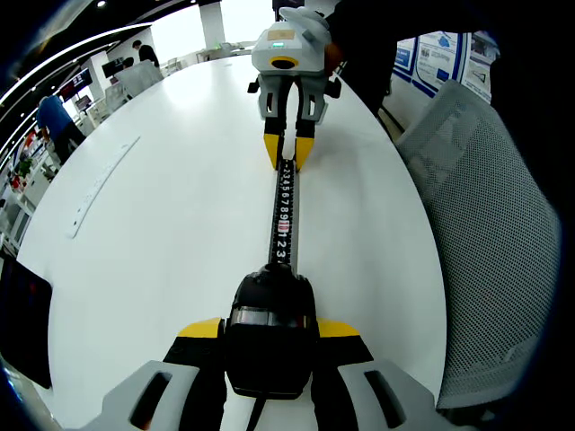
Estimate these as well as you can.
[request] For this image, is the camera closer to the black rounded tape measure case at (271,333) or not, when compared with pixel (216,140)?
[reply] yes
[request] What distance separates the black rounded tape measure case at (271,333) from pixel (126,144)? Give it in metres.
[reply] approx 0.559 metres
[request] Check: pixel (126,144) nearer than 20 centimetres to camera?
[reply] no
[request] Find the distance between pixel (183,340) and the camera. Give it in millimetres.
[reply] Depth: 74 millimetres.
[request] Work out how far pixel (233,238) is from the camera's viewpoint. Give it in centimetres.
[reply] It's about 19.8 centimetres away.
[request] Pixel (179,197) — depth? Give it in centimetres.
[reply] Roughly 23.4 centimetres.
